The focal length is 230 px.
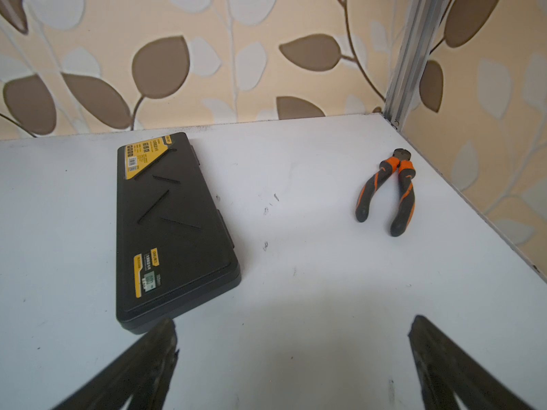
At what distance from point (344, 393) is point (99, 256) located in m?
0.247

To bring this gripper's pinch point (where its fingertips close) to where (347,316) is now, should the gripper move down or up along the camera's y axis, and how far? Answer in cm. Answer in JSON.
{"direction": "down", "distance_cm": 3.7}

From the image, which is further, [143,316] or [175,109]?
[175,109]

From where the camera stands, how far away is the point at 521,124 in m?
0.233

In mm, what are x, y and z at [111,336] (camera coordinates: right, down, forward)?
(-124, 95, 188)

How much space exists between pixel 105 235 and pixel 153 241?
0.264 feet

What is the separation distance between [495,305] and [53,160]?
1.936ft

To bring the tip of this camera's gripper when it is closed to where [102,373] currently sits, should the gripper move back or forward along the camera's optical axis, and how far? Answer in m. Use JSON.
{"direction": "back", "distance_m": 0.026}

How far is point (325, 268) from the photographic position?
0.219m

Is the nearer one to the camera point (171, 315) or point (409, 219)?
point (171, 315)

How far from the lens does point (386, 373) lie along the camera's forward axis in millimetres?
160

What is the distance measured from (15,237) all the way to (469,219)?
51.3 cm

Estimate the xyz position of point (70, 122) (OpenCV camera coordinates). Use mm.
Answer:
(-352, -135, 422)

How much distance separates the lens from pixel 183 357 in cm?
17.5

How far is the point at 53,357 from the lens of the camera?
0.181 meters

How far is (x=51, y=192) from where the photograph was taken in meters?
0.318

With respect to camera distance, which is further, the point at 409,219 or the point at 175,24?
the point at 175,24

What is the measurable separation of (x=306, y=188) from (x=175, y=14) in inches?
12.29

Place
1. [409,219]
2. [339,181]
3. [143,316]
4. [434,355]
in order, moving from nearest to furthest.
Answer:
[434,355] < [143,316] < [409,219] < [339,181]

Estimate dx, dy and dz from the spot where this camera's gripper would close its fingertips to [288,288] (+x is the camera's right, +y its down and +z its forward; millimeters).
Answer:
(8, 21, 112)

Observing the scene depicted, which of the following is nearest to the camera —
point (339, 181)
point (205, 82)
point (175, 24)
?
point (339, 181)

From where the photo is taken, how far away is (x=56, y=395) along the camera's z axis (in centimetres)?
16.5

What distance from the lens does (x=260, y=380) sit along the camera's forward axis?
16.3cm

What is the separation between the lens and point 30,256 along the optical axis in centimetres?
24.5

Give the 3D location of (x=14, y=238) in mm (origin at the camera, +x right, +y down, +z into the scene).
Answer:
(-273, 33, 263)

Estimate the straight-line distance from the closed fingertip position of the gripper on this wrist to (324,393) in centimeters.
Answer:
9.6

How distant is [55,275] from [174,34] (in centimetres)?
33.8
